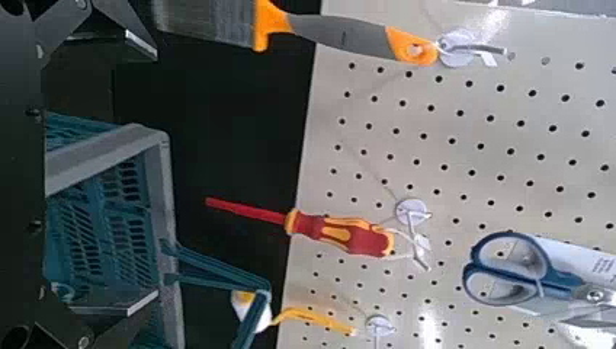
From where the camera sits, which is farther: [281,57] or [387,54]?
[281,57]

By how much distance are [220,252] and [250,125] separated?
193 mm

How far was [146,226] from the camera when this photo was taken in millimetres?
322

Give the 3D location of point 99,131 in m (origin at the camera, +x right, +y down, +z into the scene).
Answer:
(-0.179, -0.040, 0.265)

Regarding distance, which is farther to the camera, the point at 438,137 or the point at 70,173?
the point at 438,137

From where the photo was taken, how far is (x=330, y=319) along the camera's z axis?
0.411m

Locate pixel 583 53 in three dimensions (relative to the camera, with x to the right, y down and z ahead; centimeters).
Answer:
(24.3, -11.2, 27.9)

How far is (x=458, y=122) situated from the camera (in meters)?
0.319

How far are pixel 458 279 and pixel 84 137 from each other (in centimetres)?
41.7

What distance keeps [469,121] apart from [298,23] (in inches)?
7.65

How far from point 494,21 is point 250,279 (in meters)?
0.341

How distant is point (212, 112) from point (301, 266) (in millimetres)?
227

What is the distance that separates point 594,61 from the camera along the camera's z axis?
27.9 centimetres

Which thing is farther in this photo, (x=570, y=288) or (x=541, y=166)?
(x=541, y=166)

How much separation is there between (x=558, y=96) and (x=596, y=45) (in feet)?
0.155

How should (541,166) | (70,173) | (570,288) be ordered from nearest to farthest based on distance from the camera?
(70,173)
(570,288)
(541,166)

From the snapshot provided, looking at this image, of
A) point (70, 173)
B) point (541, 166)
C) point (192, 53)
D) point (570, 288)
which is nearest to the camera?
point (70, 173)

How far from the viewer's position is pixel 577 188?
31.5 centimetres

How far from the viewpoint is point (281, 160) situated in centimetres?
38.7

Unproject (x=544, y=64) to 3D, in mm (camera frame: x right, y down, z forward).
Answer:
(216, -105, 288)

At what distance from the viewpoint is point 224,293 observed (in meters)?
0.469

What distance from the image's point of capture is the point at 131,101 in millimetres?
403

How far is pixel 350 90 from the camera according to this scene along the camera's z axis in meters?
0.331
